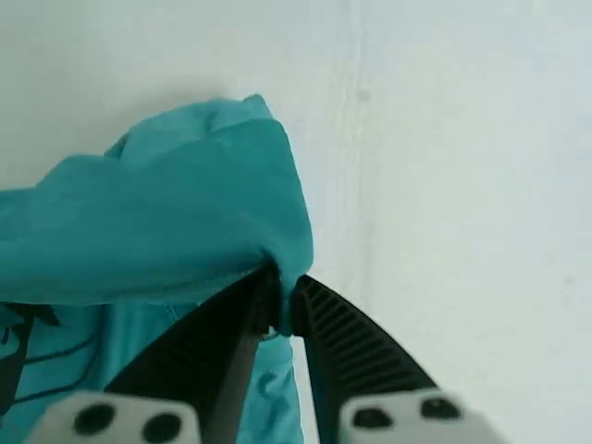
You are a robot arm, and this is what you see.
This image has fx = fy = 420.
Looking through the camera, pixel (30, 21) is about 22.9 centimetres away.
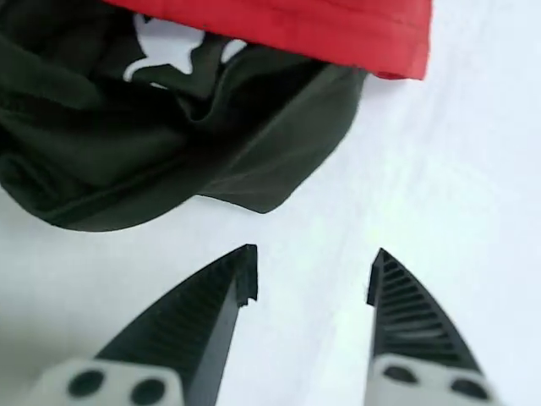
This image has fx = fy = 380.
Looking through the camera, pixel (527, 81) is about 20.9 centimetres away.
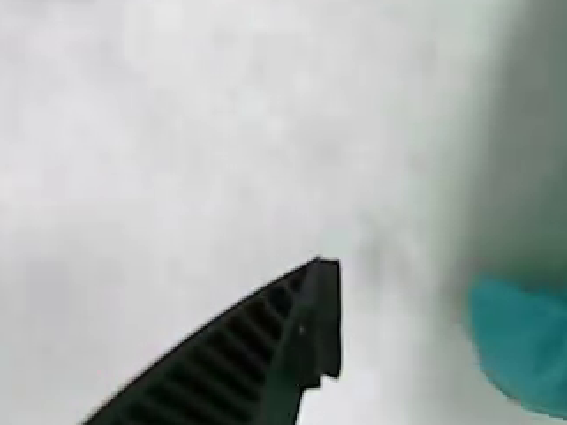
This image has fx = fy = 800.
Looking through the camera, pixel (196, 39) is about 19.8 centimetres away.
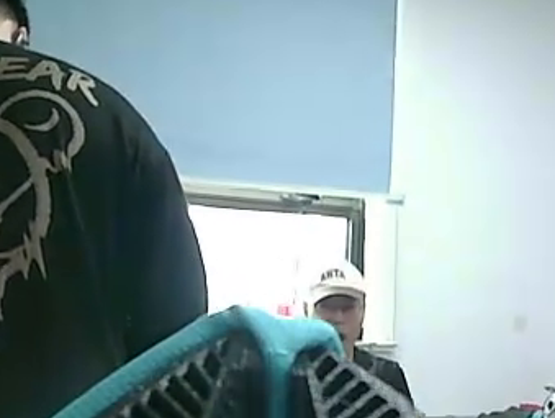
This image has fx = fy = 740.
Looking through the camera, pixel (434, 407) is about 264.3 centimetres away.
